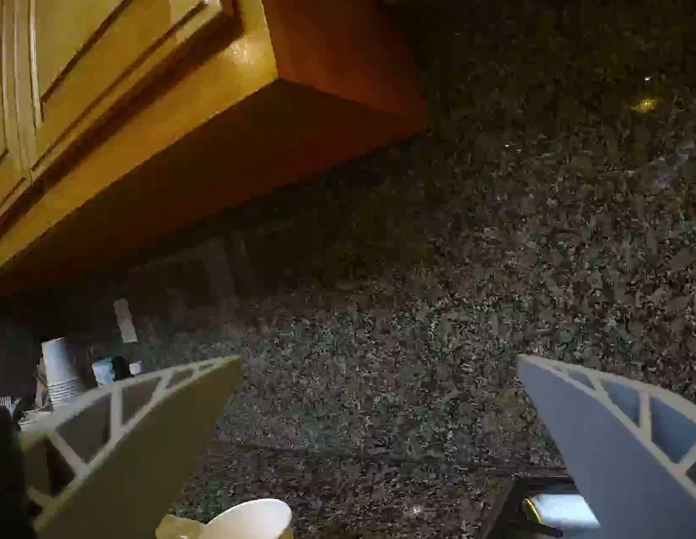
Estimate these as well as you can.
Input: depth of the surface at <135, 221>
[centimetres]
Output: 64.0 cm
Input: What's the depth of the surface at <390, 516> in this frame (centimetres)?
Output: 49.5 cm
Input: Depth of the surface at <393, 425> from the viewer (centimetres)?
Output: 61.6 cm
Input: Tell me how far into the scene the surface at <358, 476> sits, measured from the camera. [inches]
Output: 24.1 in
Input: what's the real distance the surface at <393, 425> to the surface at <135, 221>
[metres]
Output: 0.506 m
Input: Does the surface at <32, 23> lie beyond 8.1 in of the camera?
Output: yep
